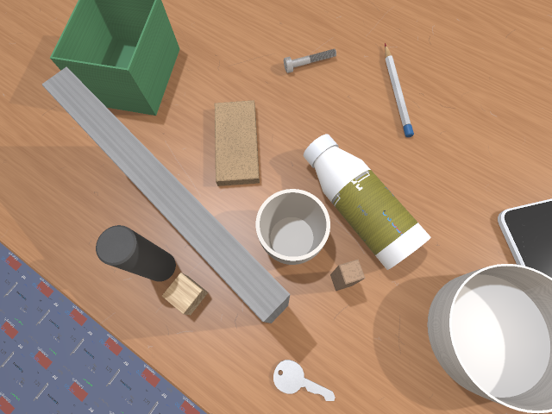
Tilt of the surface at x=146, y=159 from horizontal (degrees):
0
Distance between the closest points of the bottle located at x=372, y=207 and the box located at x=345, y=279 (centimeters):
2.2
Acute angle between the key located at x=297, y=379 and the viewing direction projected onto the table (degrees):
53
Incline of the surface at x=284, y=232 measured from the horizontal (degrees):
0
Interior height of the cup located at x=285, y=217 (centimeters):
4.6
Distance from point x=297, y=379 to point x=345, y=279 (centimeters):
9.4
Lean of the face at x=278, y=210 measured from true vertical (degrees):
10
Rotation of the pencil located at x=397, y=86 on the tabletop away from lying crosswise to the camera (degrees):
83
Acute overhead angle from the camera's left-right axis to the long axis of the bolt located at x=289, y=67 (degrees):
17
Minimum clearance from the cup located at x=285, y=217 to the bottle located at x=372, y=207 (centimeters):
1.7
